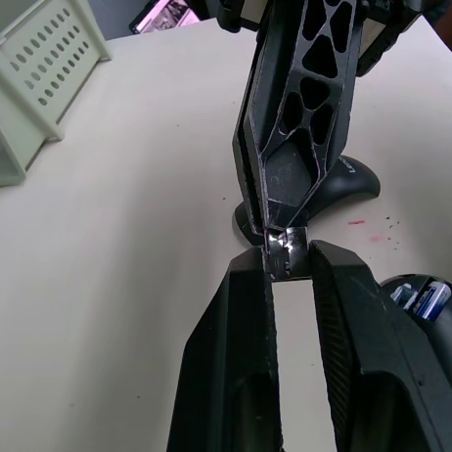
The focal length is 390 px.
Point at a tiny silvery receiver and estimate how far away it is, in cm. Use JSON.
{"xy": [283, 253], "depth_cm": 9.6}
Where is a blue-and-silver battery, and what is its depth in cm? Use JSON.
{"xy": [421, 296], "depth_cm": 20.2}
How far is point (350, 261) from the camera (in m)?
0.082
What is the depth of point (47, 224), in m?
0.355
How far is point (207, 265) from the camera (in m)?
0.278
